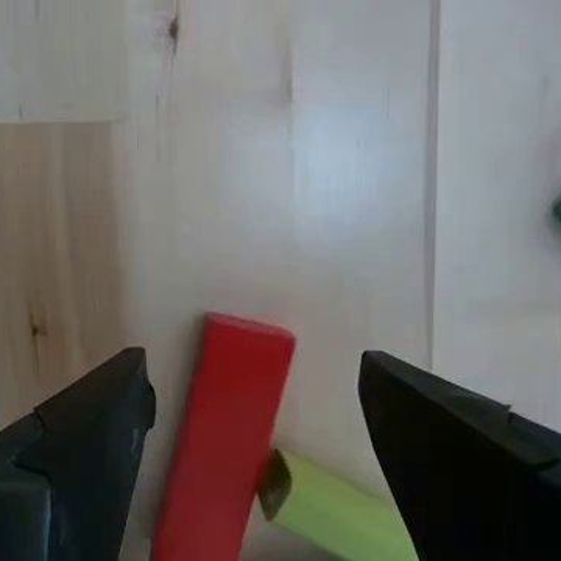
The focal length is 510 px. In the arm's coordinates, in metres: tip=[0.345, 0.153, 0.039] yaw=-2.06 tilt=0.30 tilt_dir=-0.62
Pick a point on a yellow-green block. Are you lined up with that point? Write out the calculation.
Yellow-green block: at (337, 507)
Going straight down, the gripper lands at: (248, 344)
Offset right in the picture ≈ 0.023 m
Offset up in the picture ≈ -0.042 m
Picture right, in the arm's axes = (cos(yaw), sin(yaw)) = (cos(-2.06), sin(-2.06)) = (-0.470, -0.883)
Picture up, in the arm's axes = (-sin(yaw), cos(yaw)) = (0.883, -0.470)
Move = offset right × picture right + offset up × picture up = 0.023 × (-0.470, -0.883) + (-0.042) × (0.883, -0.470) = (-0.048, -0.001) m
New position = tip + move = (0.345, 0.153) + (-0.048, -0.001) = (0.297, 0.152) m
Distance to move = √((-0.048)² + (-0.001)²) = 0.048 m
Lined up (within 0.02 m)? 0.048 ≥ 0.02, so no
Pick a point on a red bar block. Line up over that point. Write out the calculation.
Red bar block: at (228, 437)
Going straight down, the gripper lands at: (248, 344)
Offset right in the picture ≈ -0.006 m
Offset up in the picture ≈ -0.026 m
Picture right, in the arm's axes = (cos(yaw), sin(yaw)) = (cos(-2.06), sin(-2.06)) = (-0.470, -0.883)
Picture up, in the arm's axes = (-sin(yaw), cos(yaw)) = (0.883, -0.470)
Move = offset right × picture right + offset up × picture up = -0.006 × (-0.470, -0.883) + (-0.026) × (0.883, -0.470) = (-0.020, 0.018) m
New position = tip + move = (0.345, 0.153) + (-0.020, 0.018) = (0.325, 0.171) m
Distance to move = √((-0.020)² + 0.018²) = 0.027 m
Already lined up (within 0.02 m)? 0.027 ≥ 0.02, so no
